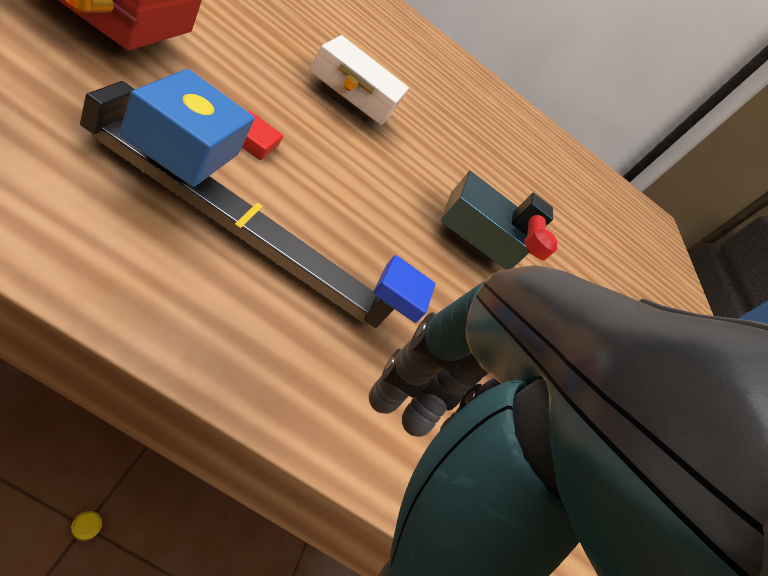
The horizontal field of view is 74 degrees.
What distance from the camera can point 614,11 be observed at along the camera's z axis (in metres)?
1.374

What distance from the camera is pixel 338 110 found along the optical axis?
0.584 m

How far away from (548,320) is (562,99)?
1625mm

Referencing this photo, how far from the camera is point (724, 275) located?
236.4cm

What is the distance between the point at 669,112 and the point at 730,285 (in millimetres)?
1209

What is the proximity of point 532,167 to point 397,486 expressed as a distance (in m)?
0.654

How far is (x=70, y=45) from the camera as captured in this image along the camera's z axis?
1.319 feet

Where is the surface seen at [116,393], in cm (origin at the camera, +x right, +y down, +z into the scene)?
(-14.8, 5.8, 28.1)

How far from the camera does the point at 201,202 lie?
13.86 inches

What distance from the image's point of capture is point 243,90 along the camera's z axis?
19.67 inches

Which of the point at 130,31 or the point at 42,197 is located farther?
the point at 130,31

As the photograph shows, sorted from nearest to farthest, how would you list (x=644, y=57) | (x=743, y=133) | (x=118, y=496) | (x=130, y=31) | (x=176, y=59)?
(x=130, y=31) → (x=176, y=59) → (x=118, y=496) → (x=644, y=57) → (x=743, y=133)

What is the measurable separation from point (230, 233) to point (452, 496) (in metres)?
0.317

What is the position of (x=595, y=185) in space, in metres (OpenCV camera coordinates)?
(0.403, -0.195, 0.971)

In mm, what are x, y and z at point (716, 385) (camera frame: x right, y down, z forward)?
(39, 12, 60)

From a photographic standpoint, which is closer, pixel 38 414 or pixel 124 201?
pixel 124 201

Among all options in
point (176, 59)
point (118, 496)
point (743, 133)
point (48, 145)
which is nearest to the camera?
point (48, 145)

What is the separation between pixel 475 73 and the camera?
3.288 feet

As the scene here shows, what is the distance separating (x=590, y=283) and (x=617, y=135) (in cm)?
164.7

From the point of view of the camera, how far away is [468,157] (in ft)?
2.329

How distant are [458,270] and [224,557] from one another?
74.4 cm

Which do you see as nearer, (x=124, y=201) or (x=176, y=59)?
(x=124, y=201)

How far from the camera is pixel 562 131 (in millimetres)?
1093
